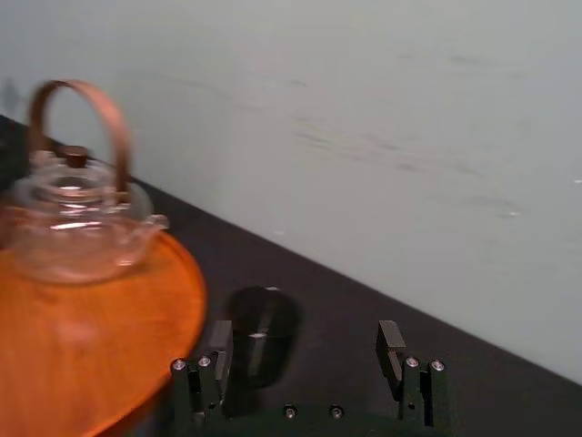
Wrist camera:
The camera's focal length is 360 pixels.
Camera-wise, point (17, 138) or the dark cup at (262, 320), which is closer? the dark cup at (262, 320)
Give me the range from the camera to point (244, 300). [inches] around 12.6 inches
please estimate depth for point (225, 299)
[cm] around 38.9 centimetres
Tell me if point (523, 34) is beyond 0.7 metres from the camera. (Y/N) N
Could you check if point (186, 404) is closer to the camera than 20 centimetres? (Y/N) Y
